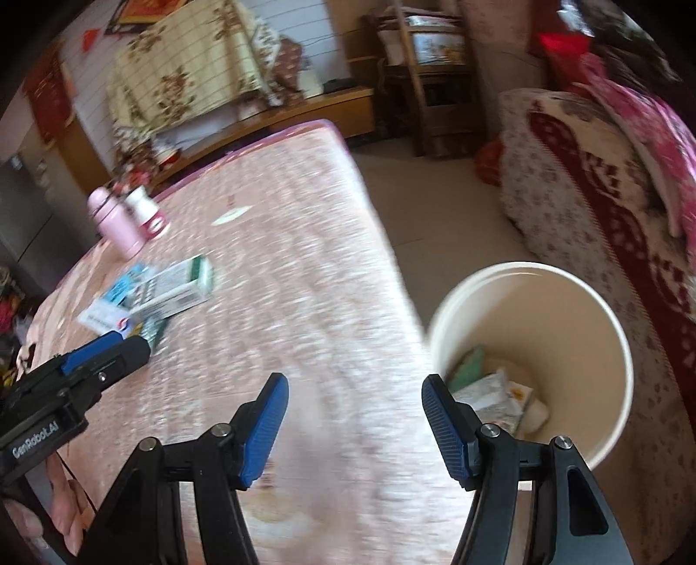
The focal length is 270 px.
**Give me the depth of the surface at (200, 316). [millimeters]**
~242mm

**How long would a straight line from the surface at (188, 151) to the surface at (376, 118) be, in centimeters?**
~115.1cm

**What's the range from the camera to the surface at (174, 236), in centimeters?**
~38.1cm

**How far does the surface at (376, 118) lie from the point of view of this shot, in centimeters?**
~130.7cm

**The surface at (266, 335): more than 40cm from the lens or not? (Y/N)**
N

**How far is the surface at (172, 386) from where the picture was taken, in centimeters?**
~19.9cm

